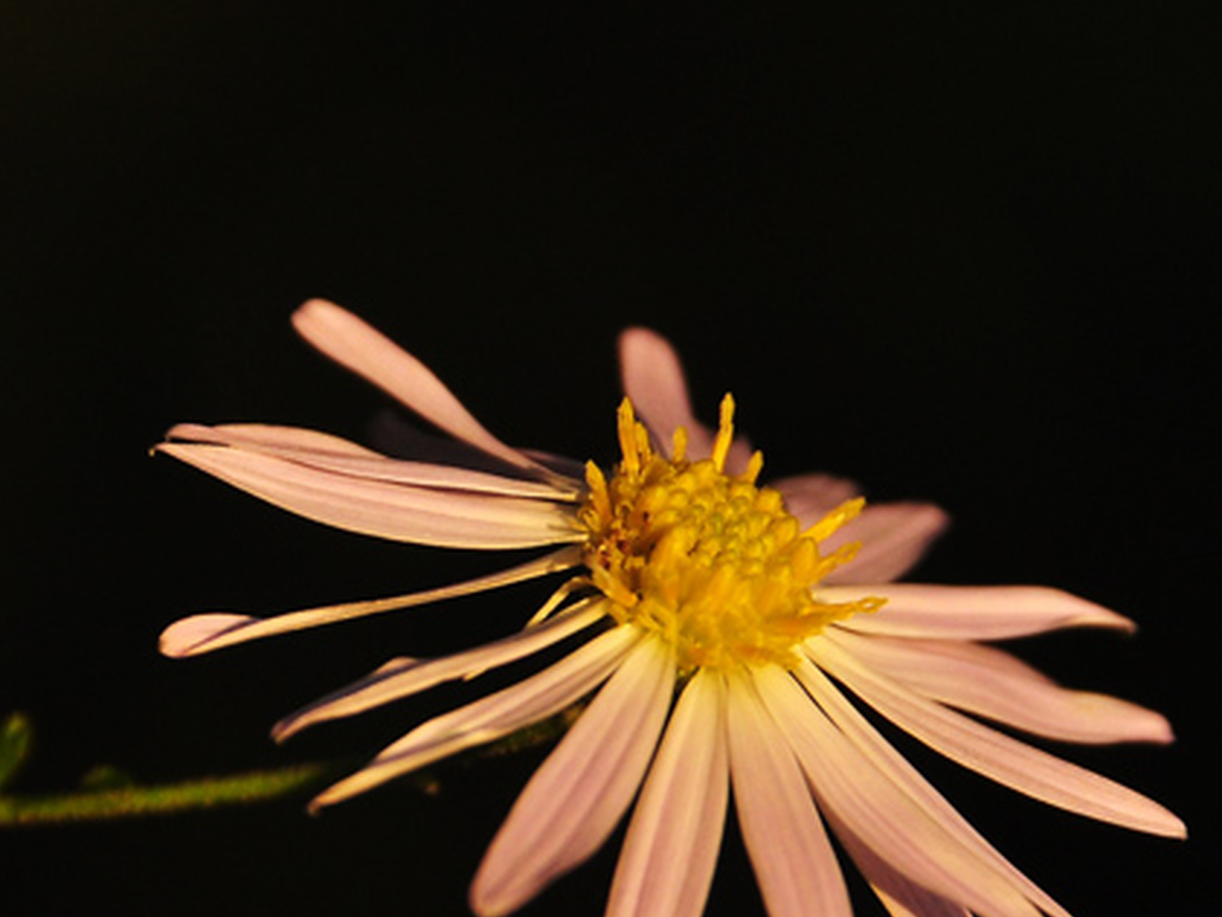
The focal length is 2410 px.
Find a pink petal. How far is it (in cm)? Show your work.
Location: (384, 500)
Edges: (158, 448), (576, 535)
Span in the image = sqrt((576 - 158)^2 + (535 - 448)^2) = 427 px
Actual span ≈ 1.4 cm
Depth = focal length * actual span / span in the image = 2410 * 1.4 / 427 = 7.9 cm
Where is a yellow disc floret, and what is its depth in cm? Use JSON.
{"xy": [709, 552], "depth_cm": 8.0}
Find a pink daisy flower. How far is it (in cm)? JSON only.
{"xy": [703, 686], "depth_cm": 8.0}
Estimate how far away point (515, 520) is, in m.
0.082
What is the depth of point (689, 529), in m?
0.080
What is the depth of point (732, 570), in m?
0.080
